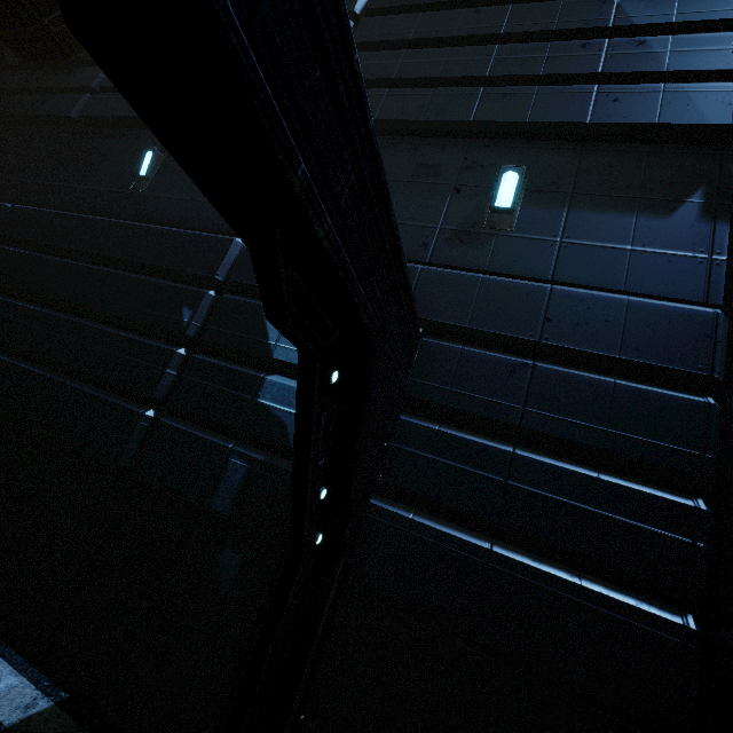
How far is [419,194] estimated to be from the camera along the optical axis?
5.28 m

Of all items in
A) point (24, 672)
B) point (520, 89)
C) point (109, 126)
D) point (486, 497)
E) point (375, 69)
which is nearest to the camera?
point (486, 497)

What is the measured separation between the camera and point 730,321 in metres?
3.92

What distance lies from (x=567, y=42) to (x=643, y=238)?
3.41 m

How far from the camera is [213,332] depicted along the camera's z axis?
5.03 metres

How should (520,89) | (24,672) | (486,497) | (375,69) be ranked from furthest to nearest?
1. (375,69)
2. (520,89)
3. (24,672)
4. (486,497)

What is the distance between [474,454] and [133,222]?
22.1 feet

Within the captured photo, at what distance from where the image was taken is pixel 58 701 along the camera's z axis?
391 centimetres

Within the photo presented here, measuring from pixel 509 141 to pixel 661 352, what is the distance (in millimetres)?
3580

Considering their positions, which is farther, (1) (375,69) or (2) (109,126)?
(2) (109,126)

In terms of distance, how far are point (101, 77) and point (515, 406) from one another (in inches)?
456

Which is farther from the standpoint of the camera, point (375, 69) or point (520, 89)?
point (375, 69)

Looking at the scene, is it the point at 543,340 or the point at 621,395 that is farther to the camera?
the point at 543,340

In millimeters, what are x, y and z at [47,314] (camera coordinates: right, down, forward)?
(-5225, -854, 6004)

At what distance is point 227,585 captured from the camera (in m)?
4.01

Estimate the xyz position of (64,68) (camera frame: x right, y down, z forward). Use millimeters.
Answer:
(-7514, -7428, 9125)

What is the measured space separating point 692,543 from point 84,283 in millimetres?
8443

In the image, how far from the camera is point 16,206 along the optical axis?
740 centimetres

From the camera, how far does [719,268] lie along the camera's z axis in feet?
12.9

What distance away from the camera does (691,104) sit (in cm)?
447

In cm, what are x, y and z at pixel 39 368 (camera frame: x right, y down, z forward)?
(-508, 3, 569)

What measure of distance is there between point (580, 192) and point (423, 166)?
217 centimetres

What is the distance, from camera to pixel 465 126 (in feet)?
17.4
